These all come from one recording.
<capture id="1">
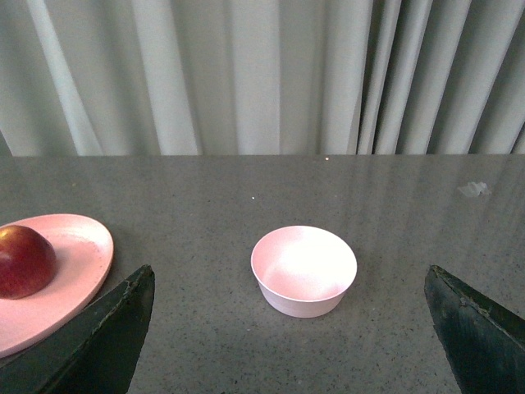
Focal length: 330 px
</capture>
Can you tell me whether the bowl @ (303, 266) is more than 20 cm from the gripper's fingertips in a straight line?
Yes.
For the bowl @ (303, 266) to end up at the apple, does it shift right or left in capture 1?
left
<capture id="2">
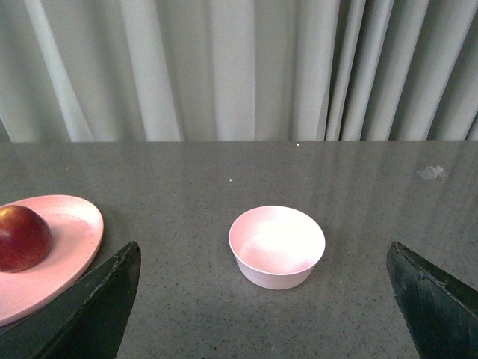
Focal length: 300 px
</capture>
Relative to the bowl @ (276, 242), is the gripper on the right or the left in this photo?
left
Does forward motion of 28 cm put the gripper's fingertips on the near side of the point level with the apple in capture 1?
No.
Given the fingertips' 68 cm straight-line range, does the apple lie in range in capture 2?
Yes.
